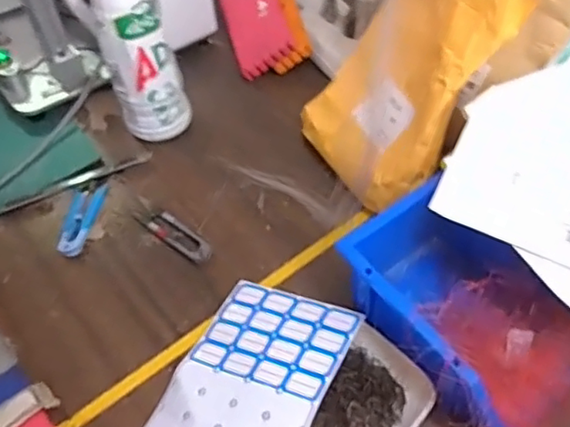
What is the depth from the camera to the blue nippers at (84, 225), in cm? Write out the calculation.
Edge pixels: (103, 183), (72, 258)
Physical size parallel to the image plane ≈ 7.5 cm
Size in the image = √((103 − 72)² + (258 − 183)²) = 81 px
Focal length ≈ 600 px
Depth = focal length × physical size ÷ size in the image = 600 × 7.5 ÷ 81 = 55.6 cm
